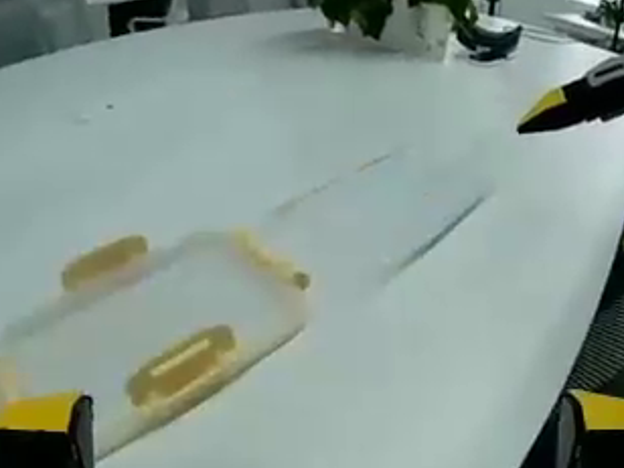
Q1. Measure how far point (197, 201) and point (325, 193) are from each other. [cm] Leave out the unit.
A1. 11

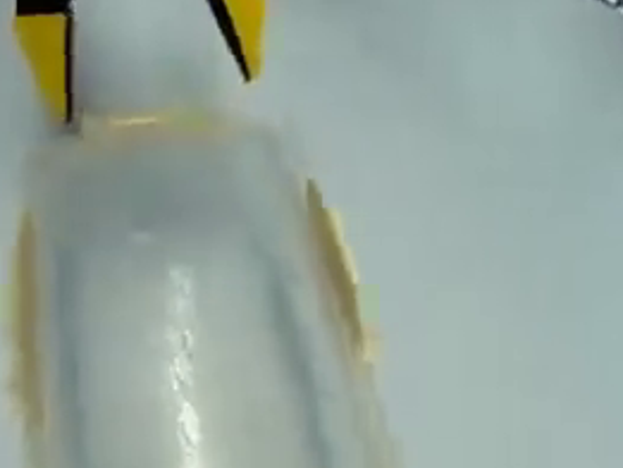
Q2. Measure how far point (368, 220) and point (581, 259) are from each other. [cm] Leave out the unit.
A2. 16

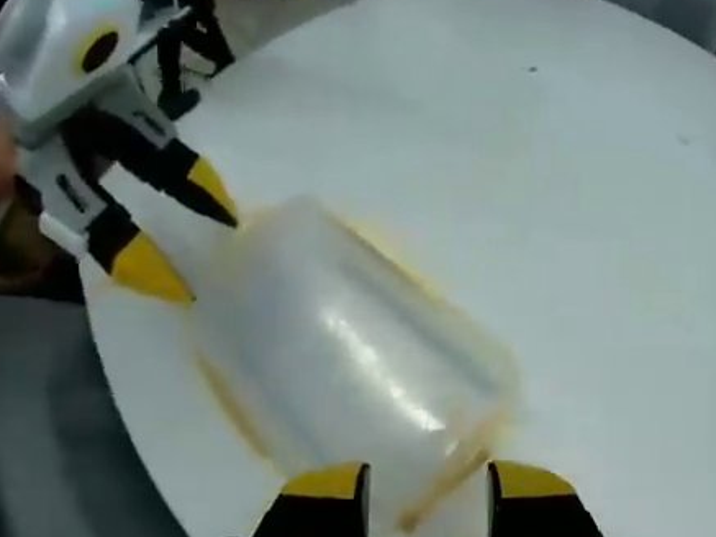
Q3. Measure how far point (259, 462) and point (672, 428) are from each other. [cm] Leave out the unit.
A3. 28

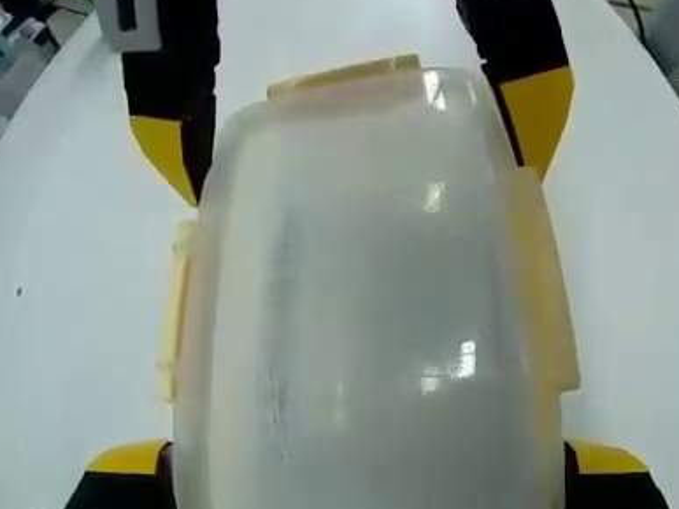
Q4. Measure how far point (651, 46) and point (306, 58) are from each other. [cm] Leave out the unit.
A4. 29

